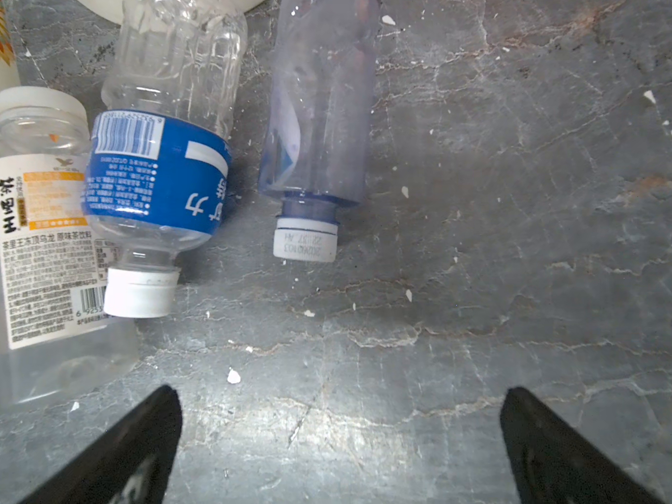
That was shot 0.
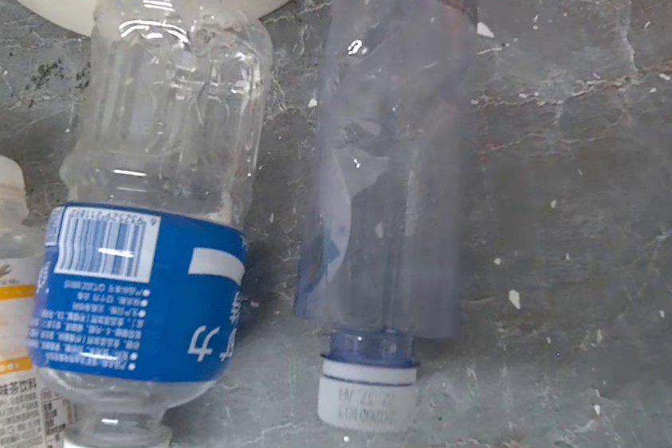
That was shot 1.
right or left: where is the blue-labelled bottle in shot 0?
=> Left
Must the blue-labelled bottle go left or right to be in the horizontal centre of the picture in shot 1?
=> Right
